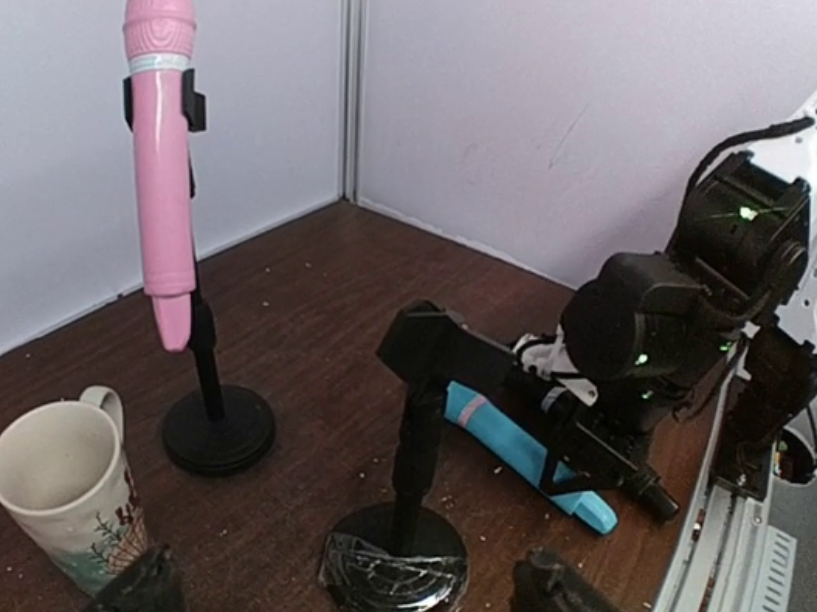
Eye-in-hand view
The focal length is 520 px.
Question: Would you say the short stand at <217, 429> is farther from the viewer than the pink microphone at <160, 25>, or closer to the viewer?
[1] farther [2] closer
Answer: 1

Question: Image-space vertical direction needed to move the short stand at <217, 429> onto the pink microphone at <160, 25>: up or down?
[1] up [2] down
Answer: 1

Question: Does the pink microphone at <160, 25> have to shift right or left so it's in the horizontal middle of the photo?
[1] left [2] right
Answer: 2

